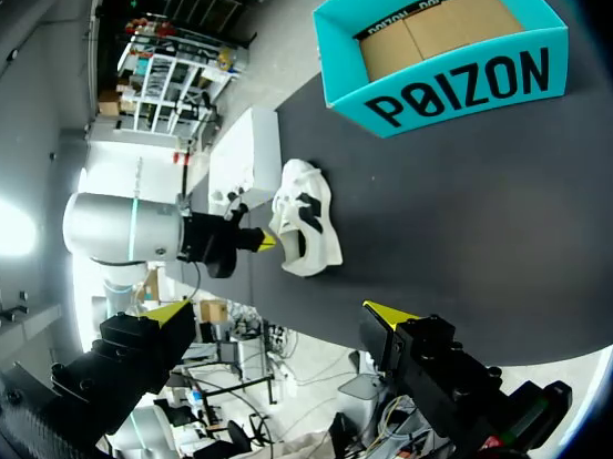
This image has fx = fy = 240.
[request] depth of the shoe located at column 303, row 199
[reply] 20in
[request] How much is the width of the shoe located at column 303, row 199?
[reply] 5in
